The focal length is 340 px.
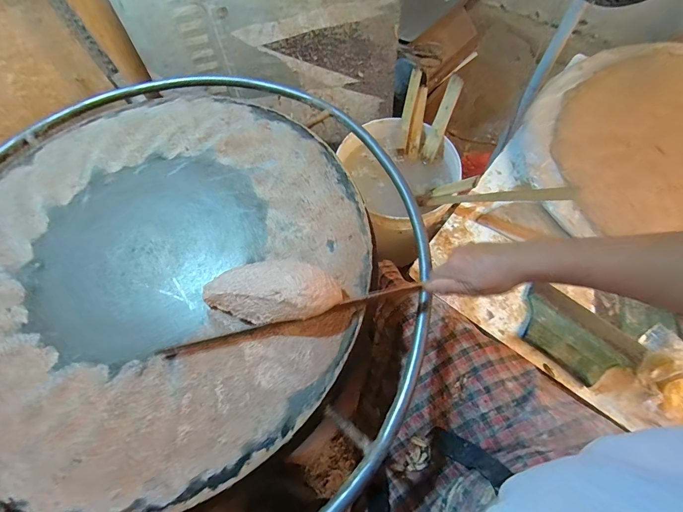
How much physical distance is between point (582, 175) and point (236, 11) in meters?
0.815

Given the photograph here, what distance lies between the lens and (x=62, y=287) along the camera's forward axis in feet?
1.553

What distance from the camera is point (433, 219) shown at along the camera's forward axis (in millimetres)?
737

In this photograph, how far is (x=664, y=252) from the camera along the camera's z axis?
1.048 feet

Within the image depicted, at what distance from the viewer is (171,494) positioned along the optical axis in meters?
0.370

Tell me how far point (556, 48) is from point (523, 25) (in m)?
1.356

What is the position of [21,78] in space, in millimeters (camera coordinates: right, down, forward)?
(-635, -352, 670)

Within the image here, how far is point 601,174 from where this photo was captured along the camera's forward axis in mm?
684

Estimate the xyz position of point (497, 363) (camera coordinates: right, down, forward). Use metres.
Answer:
(0.236, 0.162, 0.511)

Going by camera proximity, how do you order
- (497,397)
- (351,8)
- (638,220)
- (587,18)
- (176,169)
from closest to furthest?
1. (497,397)
2. (176,169)
3. (638,220)
4. (351,8)
5. (587,18)

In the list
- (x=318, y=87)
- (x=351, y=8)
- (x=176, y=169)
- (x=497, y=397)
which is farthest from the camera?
(x=318, y=87)

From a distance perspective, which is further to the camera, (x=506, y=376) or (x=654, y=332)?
(x=654, y=332)

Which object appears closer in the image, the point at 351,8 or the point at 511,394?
the point at 511,394

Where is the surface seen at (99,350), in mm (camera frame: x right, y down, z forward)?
(-314, 122, 437)

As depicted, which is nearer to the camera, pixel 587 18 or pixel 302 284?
pixel 302 284

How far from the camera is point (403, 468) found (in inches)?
19.29

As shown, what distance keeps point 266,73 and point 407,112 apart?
1.200ft

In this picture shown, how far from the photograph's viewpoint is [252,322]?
42.6cm

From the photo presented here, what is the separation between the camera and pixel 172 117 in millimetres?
612

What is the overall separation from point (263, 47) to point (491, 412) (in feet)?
2.882

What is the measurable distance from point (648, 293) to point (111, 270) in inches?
25.34

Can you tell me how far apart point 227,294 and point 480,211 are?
0.550 meters

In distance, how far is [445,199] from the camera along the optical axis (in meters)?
0.726
